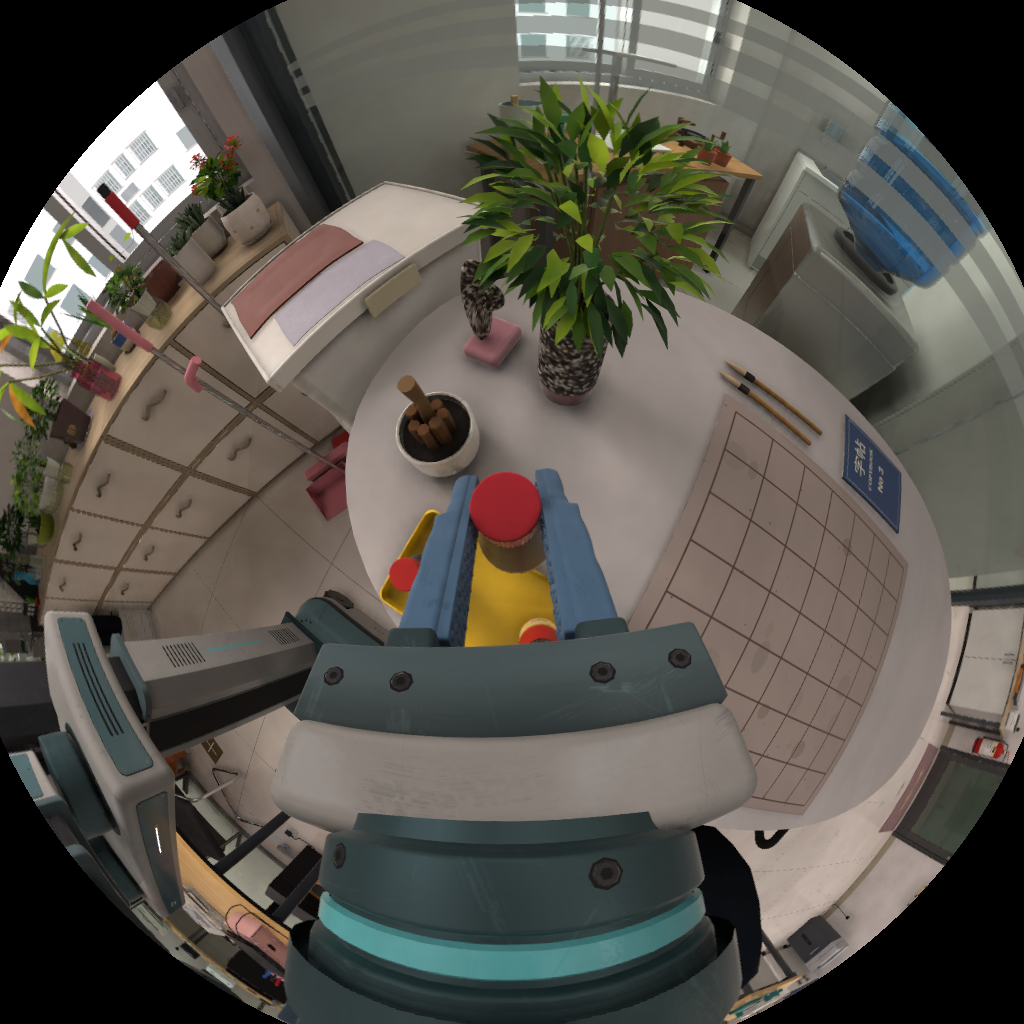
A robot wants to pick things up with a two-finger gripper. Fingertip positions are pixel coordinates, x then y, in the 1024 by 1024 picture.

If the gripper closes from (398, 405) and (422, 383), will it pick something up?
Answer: Yes

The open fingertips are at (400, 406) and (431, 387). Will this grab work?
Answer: Yes

